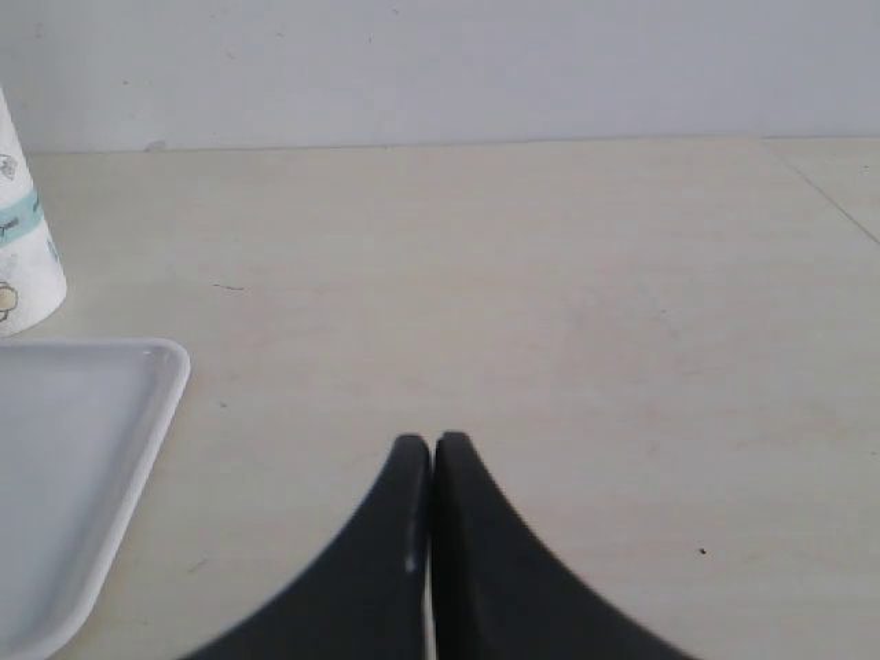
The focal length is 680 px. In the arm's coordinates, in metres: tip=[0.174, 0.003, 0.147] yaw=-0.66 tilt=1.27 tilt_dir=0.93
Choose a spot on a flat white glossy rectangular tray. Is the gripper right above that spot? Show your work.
Flat white glossy rectangular tray: pixel (69, 483)
Where the gripper would land: below the picture
Gap right in the picture ≈ -0.177 m
Gap up in the picture ≈ 0.126 m
Picture right, in the arm's axes = (cos(yaw), sin(yaw)) = (cos(-0.66), sin(-0.66)) = (0.790, -0.613)
Picture up, in the arm's axes = (-sin(yaw), cos(yaw)) = (0.613, 0.790)
Move = gap right * picture right + gap up * picture up = -0.177 * (0.790, -0.613) + 0.126 * (0.613, 0.790) = (-0.063, 0.208) m
Goal = tip + move = (0.174, 0.003) + (-0.063, 0.208) = (0.111, 0.211) m
Length of the move = sqrt((-0.063)^2 + 0.208^2) = 0.217 m
Lined up (within 0.02 m)? 0.217 >= 0.02, so no
